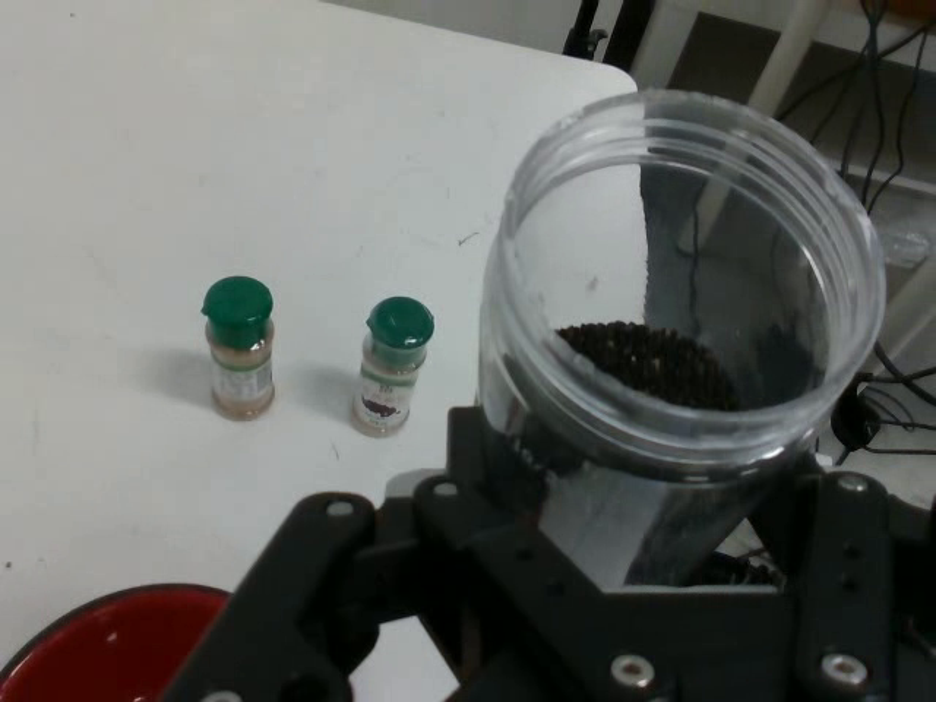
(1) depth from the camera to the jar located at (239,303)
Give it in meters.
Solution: 0.483
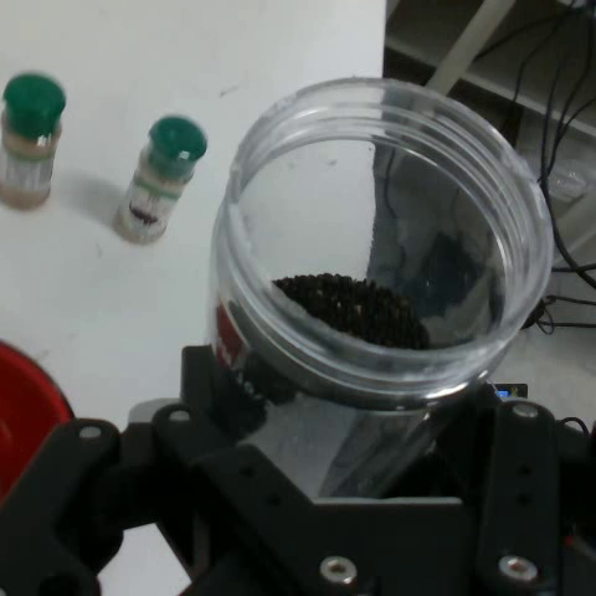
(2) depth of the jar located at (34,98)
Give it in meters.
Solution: 0.450
